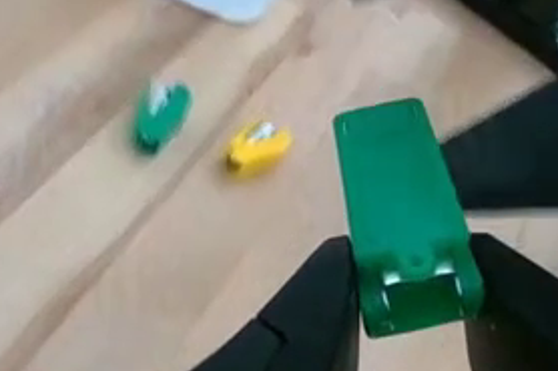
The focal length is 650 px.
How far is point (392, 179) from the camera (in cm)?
10.1
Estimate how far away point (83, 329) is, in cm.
27.1
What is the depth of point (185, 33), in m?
0.382
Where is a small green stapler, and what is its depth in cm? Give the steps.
Location: (400, 219)
Endpoints: (350, 227), (458, 204)
Size in pixels = √((458 - 350)² + (227 - 204)²) = 110 px
Physical size ≈ 1.6 cm
Distance = focal length × physical size / size in pixels = 650 × 1.6 / 110 = 9.5 cm
